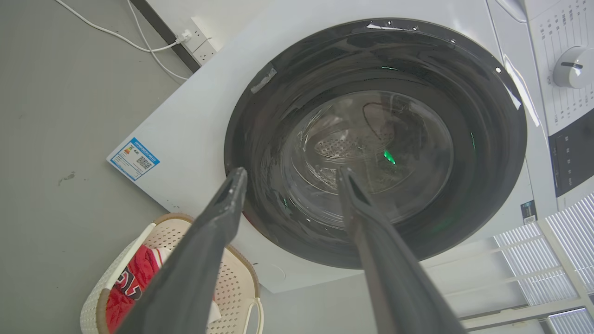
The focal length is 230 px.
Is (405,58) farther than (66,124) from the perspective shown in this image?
No

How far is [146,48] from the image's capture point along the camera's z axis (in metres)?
0.822

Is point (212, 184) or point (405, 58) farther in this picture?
point (212, 184)

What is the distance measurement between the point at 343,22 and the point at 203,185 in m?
0.409

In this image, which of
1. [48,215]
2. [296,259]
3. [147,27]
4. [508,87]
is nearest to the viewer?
[508,87]

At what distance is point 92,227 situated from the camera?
45.0cm

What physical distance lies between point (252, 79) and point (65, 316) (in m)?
0.504

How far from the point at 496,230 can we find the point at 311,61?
51.9cm

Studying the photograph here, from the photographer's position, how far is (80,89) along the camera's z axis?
1.832 feet

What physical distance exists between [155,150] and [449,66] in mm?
530

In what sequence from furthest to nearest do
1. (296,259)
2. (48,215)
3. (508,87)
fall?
(296,259), (48,215), (508,87)

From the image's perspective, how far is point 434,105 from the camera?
34.3 cm

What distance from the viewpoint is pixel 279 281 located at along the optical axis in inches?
27.11

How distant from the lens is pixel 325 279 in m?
0.643

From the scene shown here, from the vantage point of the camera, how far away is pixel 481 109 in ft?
1.040

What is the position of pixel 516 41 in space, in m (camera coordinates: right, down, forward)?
(0.303, -0.162, 0.295)

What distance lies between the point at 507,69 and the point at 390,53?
182 millimetres

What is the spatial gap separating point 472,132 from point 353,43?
23.0 cm

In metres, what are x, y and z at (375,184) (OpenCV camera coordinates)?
(0.173, 0.053, 0.491)

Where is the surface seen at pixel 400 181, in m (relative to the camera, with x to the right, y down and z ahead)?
(0.217, 0.044, 0.469)

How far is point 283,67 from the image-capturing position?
12.51 inches

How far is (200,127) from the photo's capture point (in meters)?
0.420

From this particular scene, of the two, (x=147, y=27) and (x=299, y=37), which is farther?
(x=147, y=27)
